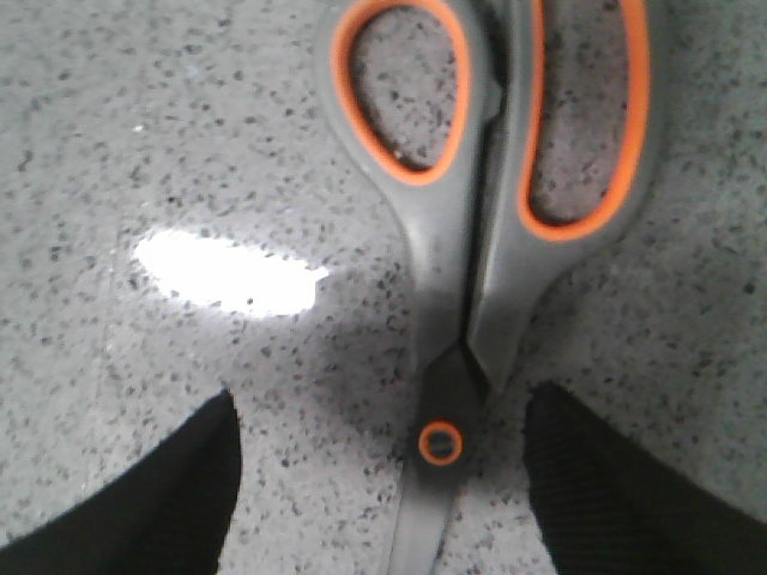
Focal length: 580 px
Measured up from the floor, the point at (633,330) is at 0 centimetres.
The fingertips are 3 centimetres off the floor.
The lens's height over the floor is 15 centimetres.
